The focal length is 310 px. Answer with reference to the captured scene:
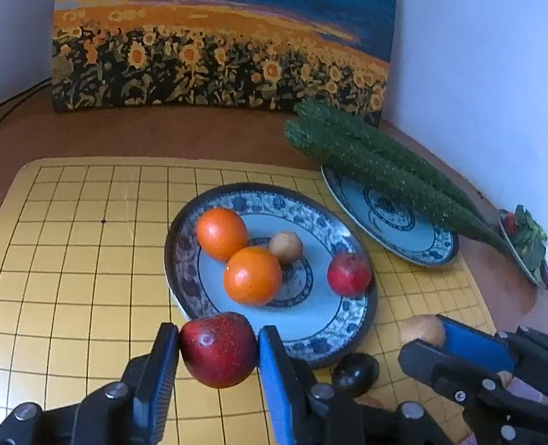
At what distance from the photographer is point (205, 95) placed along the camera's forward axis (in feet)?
1.14

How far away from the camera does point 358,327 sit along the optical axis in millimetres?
183

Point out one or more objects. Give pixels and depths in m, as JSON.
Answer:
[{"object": "fruit plate", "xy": [347, 338], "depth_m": 0.177}, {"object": "dark red apple", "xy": [219, 350], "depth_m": 0.101}]

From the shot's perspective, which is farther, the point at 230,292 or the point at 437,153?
the point at 437,153

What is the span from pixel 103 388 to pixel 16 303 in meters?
0.12

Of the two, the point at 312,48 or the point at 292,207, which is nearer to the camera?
the point at 292,207

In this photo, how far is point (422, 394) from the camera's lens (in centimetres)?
17.6

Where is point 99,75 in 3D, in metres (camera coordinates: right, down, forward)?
(-0.188, -0.177, 0.278)

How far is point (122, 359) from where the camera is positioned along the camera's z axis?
13.3 cm

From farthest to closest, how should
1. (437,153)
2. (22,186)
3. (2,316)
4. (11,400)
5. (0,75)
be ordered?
(437,153)
(0,75)
(22,186)
(2,316)
(11,400)

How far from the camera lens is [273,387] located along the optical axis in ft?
0.28

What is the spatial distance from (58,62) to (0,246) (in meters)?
0.23

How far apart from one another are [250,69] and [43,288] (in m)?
0.34

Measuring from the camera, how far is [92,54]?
0.858ft

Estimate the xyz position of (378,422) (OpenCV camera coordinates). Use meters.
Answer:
(0.032, 0.054, 0.068)

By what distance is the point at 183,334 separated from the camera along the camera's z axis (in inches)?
4.15

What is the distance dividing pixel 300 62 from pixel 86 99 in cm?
28.1

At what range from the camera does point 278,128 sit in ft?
1.21
